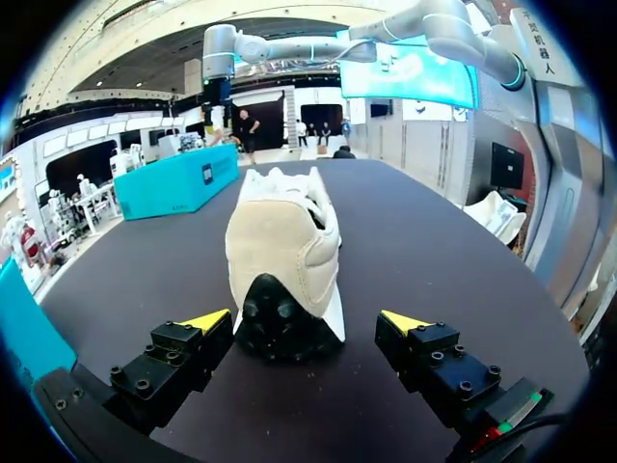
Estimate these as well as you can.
Camera-to-point (160, 151) range (centimeters)? Roughly is fine. Spell it out.
=> five hundred twenty-nine centimetres
what depth is point (445, 174) at
I need it in centimeters. Roughly is fine. Spell it out.
=> two hundred ninety-six centimetres
Tell me the distance between point (256, 210) and point (160, 151). I need it in centimeters. Roughly is fine. Spell it out.
=> seven hundred seventy-seven centimetres
Compute the depth of point (247, 99) in camera coordinates. I need it in centimeters. Roughly is fine. Spell it out.
=> five hundred eighty-six centimetres
Which is closer to the camera if you compare point (443, 206) and point (331, 67)?
=> point (443, 206)
What's the distance to point (256, 210) from the camera position (centimeters)? Roughly is fine. Spell it out.
=> eleven centimetres
Estimate the camera's range to point (399, 123). I need it in centimeters. Roughly is fine. Spell it out.
=> four hundred thirty-one centimetres
